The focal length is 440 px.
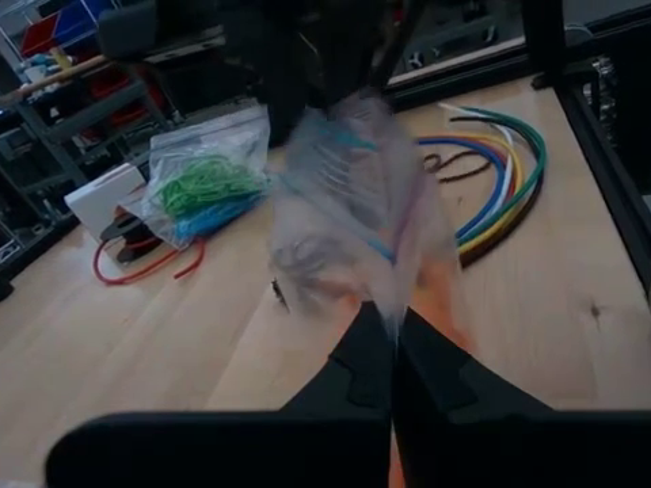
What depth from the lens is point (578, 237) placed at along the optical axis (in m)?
0.264

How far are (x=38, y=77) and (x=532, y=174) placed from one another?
4129mm

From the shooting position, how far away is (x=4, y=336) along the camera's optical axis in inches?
18.95

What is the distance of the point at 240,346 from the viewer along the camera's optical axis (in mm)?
309

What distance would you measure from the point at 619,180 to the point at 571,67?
0.819 ft

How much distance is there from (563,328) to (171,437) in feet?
0.740

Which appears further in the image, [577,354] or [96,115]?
[96,115]

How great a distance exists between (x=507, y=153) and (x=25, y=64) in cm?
427.9

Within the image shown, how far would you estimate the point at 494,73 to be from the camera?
1.753 feet

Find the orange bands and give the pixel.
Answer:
(442, 290)

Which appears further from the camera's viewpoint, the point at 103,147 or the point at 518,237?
the point at 103,147

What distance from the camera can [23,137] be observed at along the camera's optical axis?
3557 mm

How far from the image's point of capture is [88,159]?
3.691 metres

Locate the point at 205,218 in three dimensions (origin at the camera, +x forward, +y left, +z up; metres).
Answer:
(0.481, 0.128, 0.027)

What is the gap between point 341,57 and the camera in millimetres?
184

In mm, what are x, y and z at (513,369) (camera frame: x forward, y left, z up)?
(208, -92, -61)

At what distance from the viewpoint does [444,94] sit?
561 millimetres

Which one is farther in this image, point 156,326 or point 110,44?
point 156,326
